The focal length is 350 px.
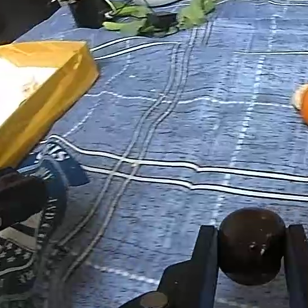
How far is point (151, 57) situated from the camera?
0.353m

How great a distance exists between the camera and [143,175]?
9.60 inches

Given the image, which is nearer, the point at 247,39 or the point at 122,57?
the point at 247,39

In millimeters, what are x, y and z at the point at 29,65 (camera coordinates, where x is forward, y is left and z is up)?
(444, 175, 116)

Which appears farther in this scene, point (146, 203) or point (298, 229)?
point (146, 203)

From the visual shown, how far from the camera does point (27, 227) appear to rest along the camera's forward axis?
0.246m

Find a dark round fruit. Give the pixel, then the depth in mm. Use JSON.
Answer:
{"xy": [251, 253], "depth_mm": 106}

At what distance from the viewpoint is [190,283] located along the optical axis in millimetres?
83

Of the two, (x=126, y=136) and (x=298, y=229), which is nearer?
(x=298, y=229)

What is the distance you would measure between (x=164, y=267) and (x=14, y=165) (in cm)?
18.5

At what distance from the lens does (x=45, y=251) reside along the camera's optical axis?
0.683 ft

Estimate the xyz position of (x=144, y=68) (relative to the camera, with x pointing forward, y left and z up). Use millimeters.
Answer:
(349, 12, 86)

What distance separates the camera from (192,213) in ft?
0.680

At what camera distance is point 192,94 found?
290mm

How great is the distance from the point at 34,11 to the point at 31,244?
4.100ft

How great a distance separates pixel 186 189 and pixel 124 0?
0.365 m

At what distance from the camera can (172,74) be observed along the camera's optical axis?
0.322m

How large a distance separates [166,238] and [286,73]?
169mm
